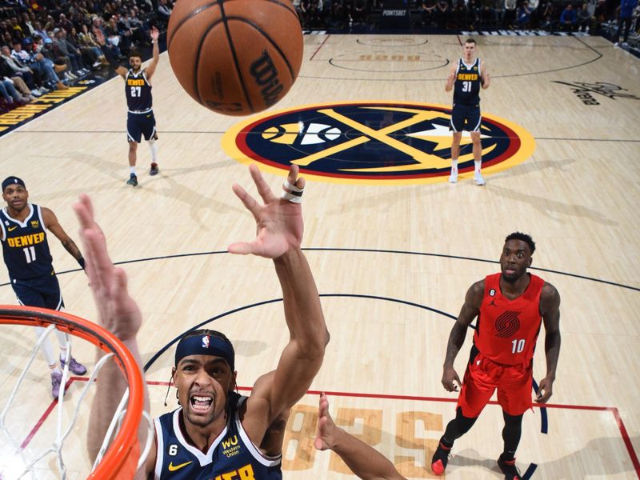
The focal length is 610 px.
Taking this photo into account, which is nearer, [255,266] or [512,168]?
[255,266]

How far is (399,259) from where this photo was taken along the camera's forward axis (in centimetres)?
634

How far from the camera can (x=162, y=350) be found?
4953 mm

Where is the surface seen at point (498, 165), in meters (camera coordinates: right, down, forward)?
(2.59, -1.09, 8.86)

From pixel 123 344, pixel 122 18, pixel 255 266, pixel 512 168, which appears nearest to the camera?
pixel 123 344

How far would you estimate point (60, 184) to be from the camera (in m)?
8.33

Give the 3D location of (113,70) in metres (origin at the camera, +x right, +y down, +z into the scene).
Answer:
(-5.41, -4.43, 15.98)

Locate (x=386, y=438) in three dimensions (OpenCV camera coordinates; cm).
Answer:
(45, 133, 410)

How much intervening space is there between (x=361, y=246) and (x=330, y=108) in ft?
18.6

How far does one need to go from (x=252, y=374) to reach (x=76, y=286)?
7.60ft

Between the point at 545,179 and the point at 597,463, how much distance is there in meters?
5.12

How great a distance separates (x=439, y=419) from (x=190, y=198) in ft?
15.7

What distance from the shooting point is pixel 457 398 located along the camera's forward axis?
14.5 feet

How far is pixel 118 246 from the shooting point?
22.1 feet

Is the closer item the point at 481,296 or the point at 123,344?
the point at 123,344

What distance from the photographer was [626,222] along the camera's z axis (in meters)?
7.06

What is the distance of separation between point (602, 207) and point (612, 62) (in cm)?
979

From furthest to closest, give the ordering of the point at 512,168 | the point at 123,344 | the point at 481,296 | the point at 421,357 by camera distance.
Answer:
the point at 512,168 → the point at 421,357 → the point at 481,296 → the point at 123,344

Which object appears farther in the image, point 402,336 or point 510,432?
point 402,336

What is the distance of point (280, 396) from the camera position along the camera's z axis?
7.80 feet

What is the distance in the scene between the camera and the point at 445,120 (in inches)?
424

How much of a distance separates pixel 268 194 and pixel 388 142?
7961 millimetres

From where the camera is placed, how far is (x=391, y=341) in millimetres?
5066
